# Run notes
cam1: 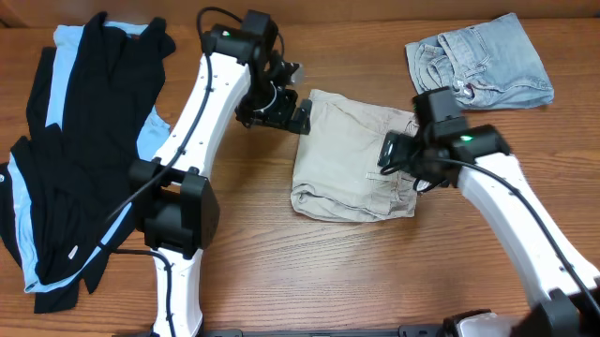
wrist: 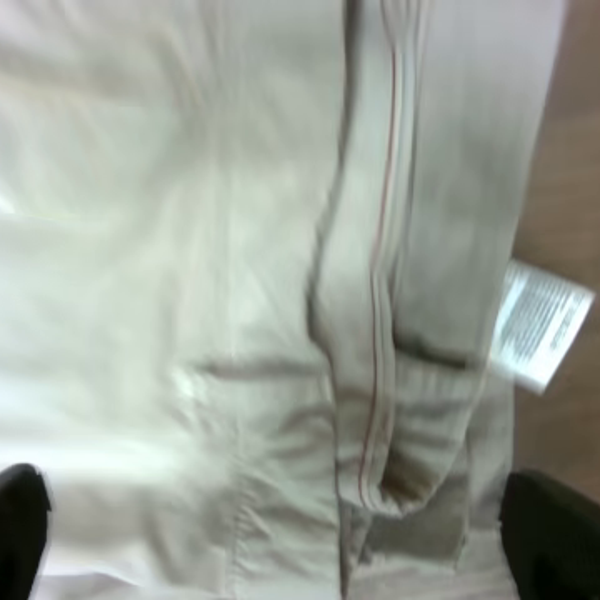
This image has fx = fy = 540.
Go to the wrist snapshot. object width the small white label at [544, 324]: 2.8 centimeters
